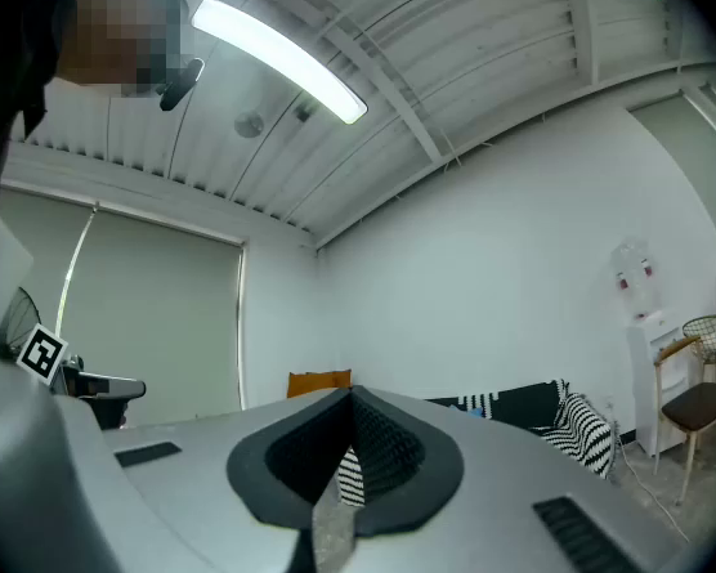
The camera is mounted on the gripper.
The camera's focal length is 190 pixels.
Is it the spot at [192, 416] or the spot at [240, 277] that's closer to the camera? The spot at [192, 416].
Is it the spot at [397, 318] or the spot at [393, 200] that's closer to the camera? The spot at [397, 318].
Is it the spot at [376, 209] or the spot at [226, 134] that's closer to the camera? The spot at [226, 134].
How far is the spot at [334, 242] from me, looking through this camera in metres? 2.69m.
